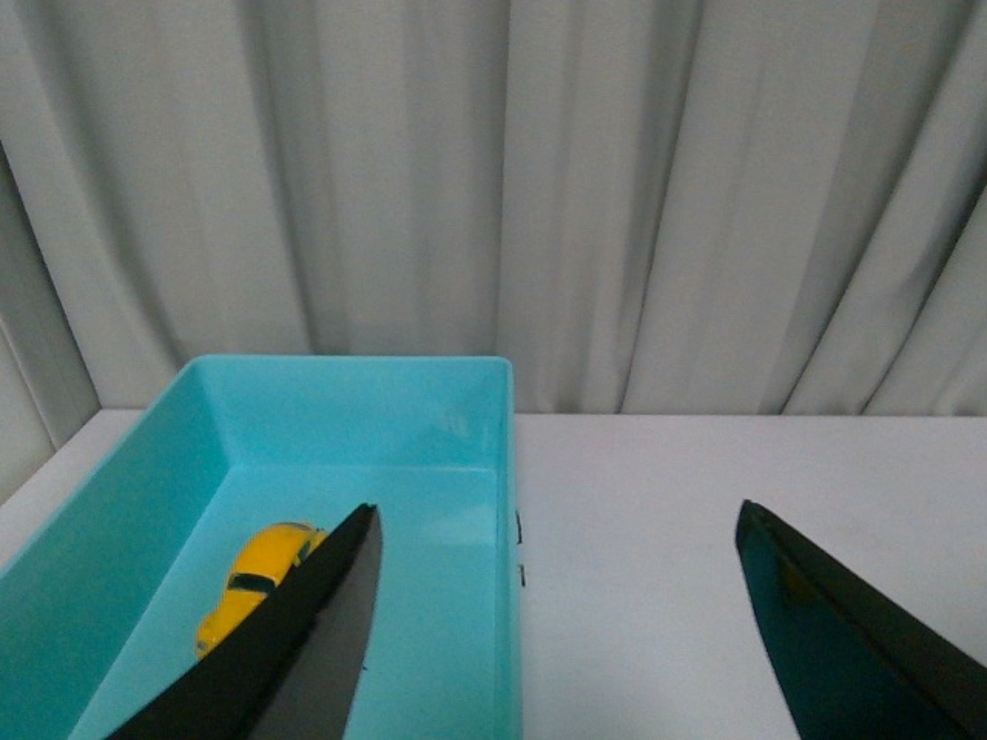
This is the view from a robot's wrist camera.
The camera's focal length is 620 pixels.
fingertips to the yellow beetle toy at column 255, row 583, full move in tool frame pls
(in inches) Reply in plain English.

The three-part move needed to put the fingertips on the yellow beetle toy at column 255, row 583 is 5.8 inches to the left, 8.3 inches down and 6.7 inches forward.

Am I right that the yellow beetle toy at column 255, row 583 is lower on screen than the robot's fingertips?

Yes.

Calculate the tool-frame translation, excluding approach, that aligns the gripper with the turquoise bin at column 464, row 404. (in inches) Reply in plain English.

The in-plane displacement from the gripper axis to the turquoise bin at column 464, row 404 amounts to 1.2 inches to the left and 7.4 inches down.

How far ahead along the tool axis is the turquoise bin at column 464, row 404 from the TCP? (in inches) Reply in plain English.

Measured along the approach axis, the fingertips are short of the turquoise bin at column 464, row 404 by 13.0 inches.

